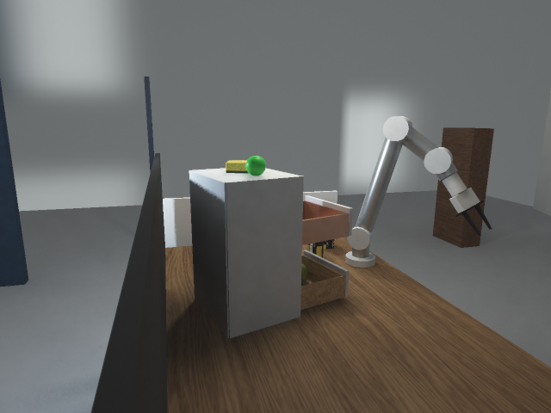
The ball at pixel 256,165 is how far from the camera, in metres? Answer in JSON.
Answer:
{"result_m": 1.065}
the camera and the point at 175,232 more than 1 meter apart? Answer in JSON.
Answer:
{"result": true}
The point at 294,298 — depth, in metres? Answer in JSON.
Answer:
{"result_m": 1.165}
